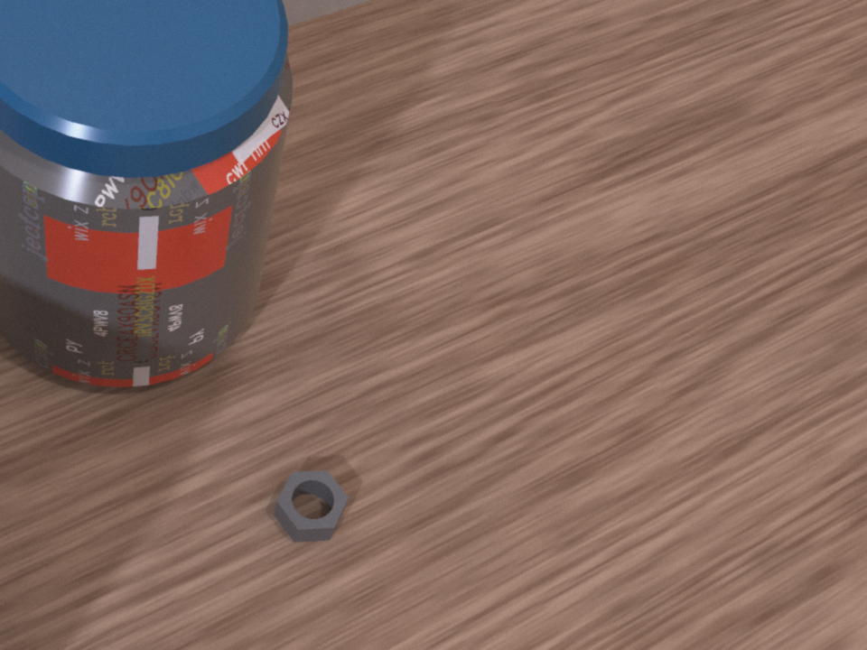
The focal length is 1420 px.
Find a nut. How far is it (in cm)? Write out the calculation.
Location: (320, 488)
Edge pixels: (293, 540), (327, 471)
Span in the image = √((327 − 293)² + (540 − 471)²) = 77 px
Actual span ≈ 2.0 cm
Distance from the camera = focal length × actual span ÷ span in the image = 1420 × 2.0 ÷ 77 = 36.9 cm
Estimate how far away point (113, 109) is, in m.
0.293
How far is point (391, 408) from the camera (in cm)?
39.1
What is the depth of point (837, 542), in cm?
39.7
